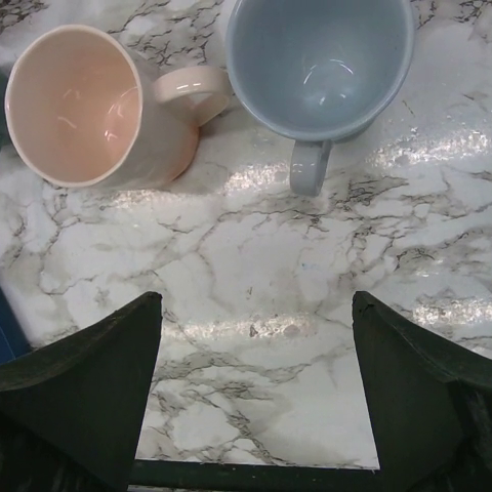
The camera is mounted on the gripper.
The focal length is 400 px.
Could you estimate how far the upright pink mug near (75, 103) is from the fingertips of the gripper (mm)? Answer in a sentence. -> From the end effector fingertips to the upright pink mug near (75, 103) it is 204 millimeters.
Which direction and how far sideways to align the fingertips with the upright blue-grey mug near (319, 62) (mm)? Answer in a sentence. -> The lateral shift required before the jaws line up with the upright blue-grey mug near (319, 62) is 38 millimeters right.
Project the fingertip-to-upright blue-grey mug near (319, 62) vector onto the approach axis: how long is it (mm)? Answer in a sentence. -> The fingertips would draw even with the upright blue-grey mug near (319, 62) after a forward move of 178 millimeters.
